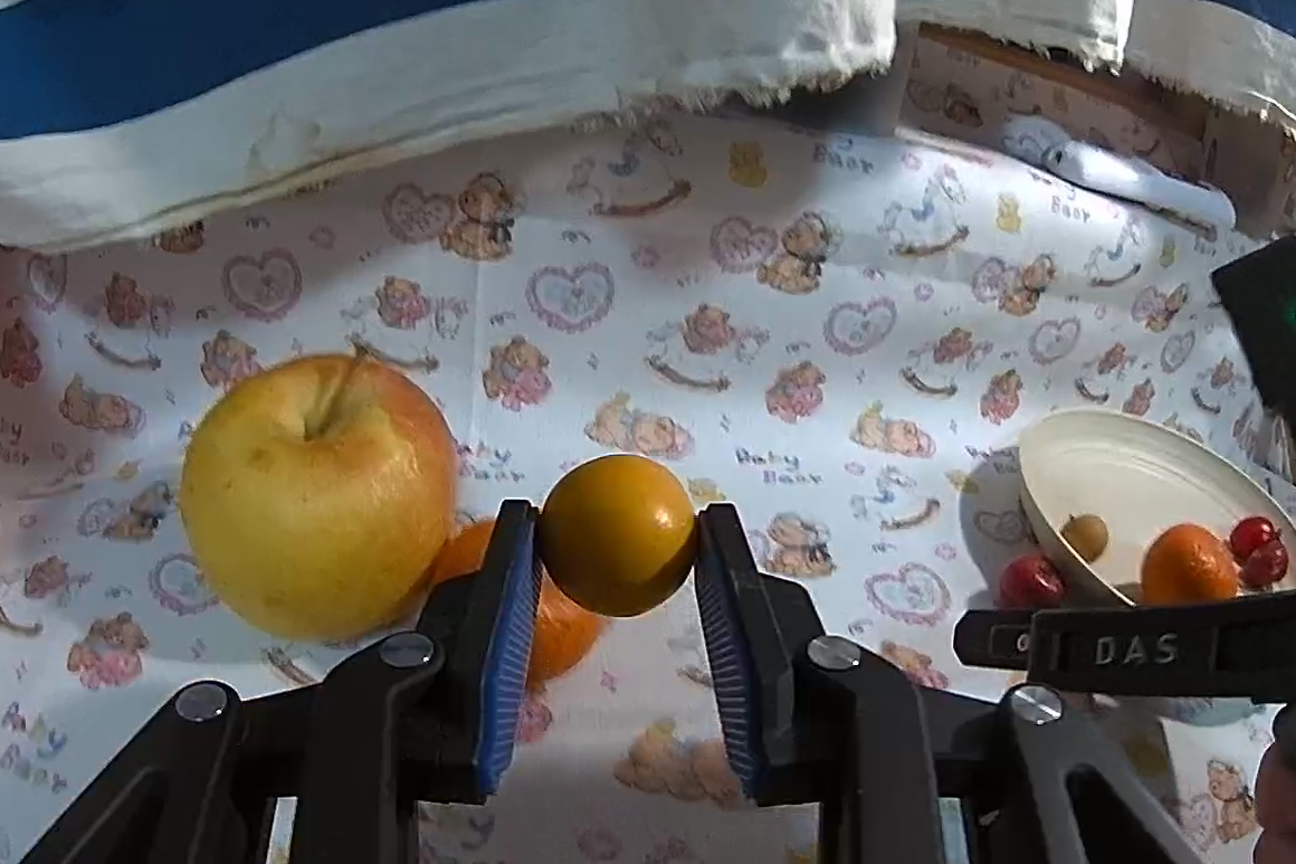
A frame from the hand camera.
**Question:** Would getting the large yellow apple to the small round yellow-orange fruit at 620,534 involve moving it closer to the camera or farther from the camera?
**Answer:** closer

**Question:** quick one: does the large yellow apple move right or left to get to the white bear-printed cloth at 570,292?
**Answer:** right

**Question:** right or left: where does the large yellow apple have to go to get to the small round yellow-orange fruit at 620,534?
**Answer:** right

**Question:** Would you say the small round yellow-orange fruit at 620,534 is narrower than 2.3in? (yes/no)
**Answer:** yes

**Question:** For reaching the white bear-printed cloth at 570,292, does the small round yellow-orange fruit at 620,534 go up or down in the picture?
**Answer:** up

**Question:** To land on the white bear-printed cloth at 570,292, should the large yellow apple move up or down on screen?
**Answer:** up

